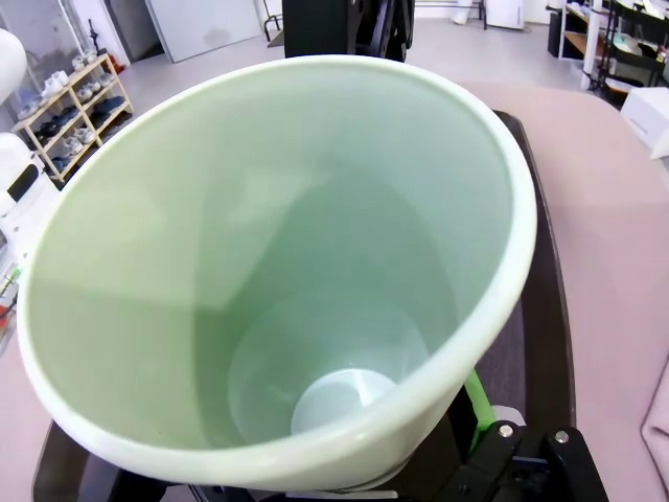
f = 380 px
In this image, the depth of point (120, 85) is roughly 2.563m.
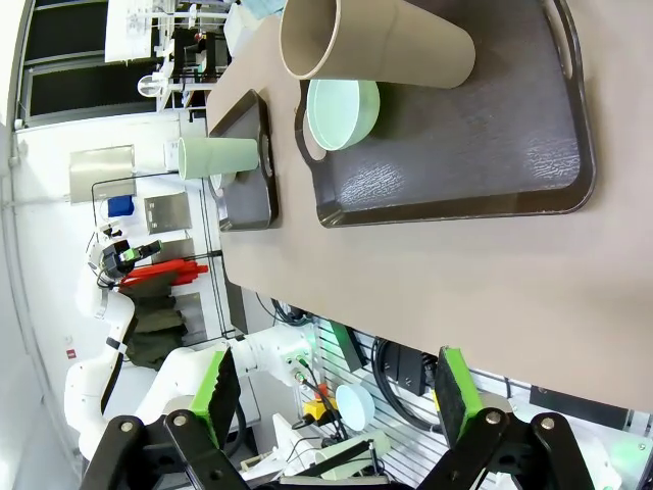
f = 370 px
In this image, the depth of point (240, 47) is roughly 2.325m.
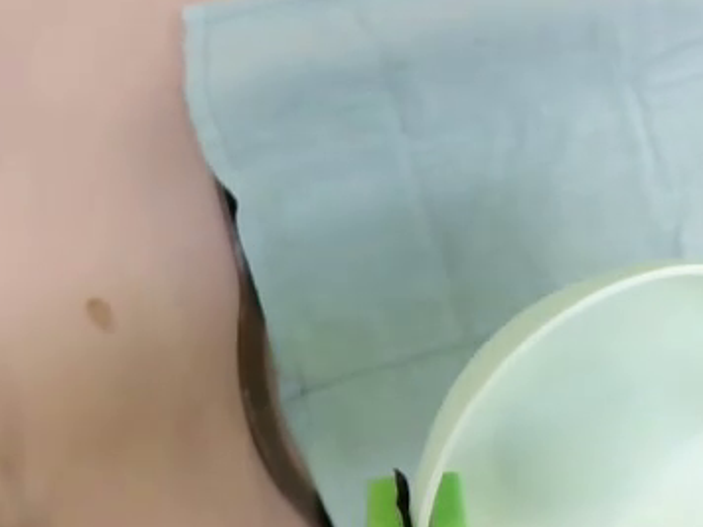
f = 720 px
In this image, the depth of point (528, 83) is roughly 0.328m.
